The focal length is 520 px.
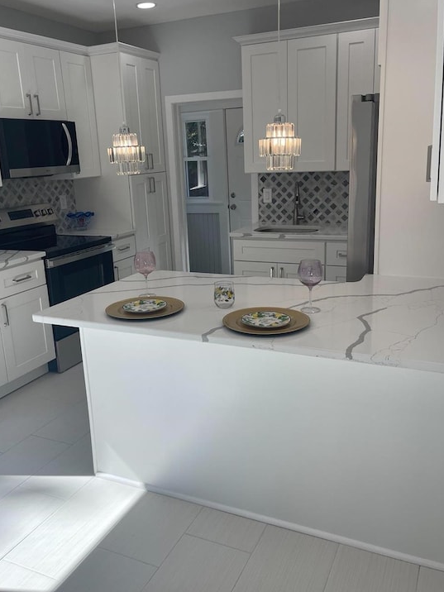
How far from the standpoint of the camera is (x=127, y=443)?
2.46 m

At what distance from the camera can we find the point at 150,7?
4265mm

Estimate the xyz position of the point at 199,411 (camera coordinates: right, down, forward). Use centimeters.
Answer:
(-10, 49, 224)

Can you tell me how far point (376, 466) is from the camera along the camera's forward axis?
1.97 m

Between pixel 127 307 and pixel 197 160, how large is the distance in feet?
13.0

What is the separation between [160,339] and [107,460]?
2.48 ft

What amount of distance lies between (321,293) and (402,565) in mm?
1116

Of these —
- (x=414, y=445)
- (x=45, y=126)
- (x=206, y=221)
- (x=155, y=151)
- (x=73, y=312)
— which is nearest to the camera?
(x=414, y=445)

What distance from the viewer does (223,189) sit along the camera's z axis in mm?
5779

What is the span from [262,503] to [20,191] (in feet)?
10.6

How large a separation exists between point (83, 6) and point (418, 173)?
3.10 meters

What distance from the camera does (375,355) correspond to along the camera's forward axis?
66.7 inches

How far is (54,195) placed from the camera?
4631mm

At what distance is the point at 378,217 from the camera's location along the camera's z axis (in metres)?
2.69

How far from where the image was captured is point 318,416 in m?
2.02

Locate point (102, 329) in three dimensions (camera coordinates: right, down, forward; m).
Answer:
(-0.50, 0.14, 2.18)

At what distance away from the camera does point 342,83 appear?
4.05 meters

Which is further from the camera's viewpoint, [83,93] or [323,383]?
[83,93]

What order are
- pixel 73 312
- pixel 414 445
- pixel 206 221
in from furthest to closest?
1. pixel 206 221
2. pixel 73 312
3. pixel 414 445

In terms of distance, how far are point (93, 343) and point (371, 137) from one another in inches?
71.9

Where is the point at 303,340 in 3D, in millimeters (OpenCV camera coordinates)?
(286, 155, 1845)

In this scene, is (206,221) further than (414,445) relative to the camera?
Yes

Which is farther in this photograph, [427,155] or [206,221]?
[206,221]
